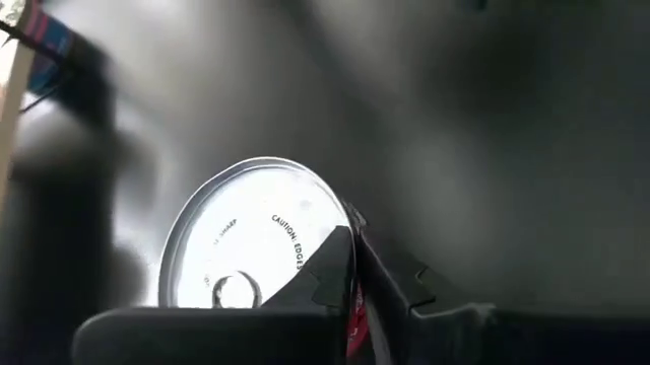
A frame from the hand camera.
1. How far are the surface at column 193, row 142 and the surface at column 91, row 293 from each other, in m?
0.104 m
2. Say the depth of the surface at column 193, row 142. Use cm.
18.8 cm
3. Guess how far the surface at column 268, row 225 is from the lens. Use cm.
12.1 cm
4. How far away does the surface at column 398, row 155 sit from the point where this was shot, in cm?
13.6 cm
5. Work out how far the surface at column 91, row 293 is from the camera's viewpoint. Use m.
0.185 m
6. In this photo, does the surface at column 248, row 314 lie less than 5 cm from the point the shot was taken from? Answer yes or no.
yes
